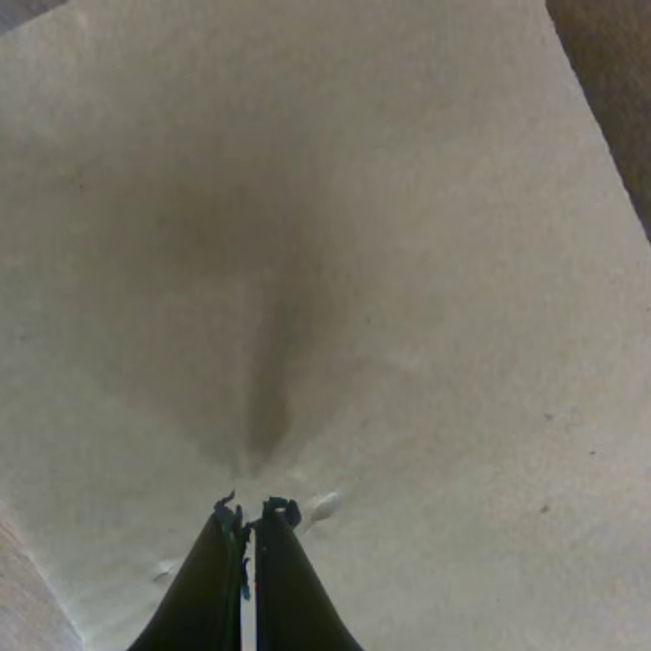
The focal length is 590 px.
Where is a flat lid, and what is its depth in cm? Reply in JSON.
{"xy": [273, 270], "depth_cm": 10.9}
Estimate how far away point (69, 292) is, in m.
0.11
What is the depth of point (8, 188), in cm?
10.5
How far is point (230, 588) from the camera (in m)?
0.07
